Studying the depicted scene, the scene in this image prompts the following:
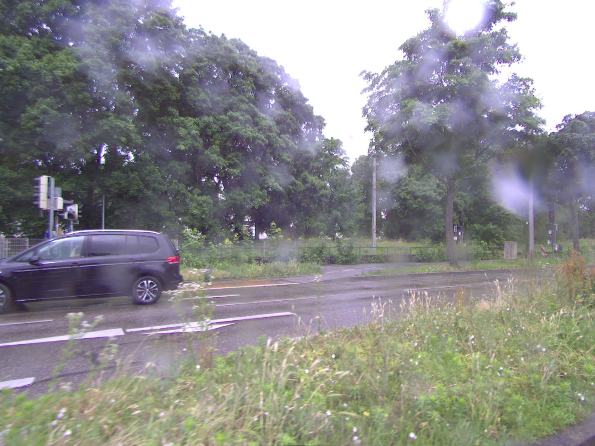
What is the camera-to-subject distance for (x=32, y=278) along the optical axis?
24.2 feet

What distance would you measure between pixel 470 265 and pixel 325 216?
21.4 m

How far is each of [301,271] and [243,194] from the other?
1491cm

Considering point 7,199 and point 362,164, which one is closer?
point 7,199

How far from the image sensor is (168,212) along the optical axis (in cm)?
2545

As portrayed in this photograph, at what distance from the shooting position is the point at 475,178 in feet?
143

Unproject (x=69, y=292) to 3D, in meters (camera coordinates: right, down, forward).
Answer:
(-4.77, 1.40, 7.69)

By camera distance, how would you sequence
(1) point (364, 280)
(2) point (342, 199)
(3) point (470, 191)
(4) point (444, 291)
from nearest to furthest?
(4) point (444, 291) → (1) point (364, 280) → (2) point (342, 199) → (3) point (470, 191)

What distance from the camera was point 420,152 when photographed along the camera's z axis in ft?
57.4

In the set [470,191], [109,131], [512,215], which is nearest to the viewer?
[109,131]

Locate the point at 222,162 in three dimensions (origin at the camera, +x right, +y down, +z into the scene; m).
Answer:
(-5.56, -4.30, 27.41)

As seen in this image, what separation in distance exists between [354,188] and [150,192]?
68.8 feet

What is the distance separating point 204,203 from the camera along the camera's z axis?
25.4 metres

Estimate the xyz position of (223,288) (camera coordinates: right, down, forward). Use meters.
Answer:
(-2.80, 2.39, 13.88)

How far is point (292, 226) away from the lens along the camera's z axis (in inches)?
1418

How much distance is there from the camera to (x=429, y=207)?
1495 inches

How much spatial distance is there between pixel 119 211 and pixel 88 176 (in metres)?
2.79

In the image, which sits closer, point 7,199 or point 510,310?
point 510,310

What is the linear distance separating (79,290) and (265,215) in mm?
27399

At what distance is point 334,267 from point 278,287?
3.13 metres

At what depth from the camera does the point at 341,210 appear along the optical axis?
126ft

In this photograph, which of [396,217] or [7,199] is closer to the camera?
[7,199]

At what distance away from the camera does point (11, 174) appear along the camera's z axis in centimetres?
2111
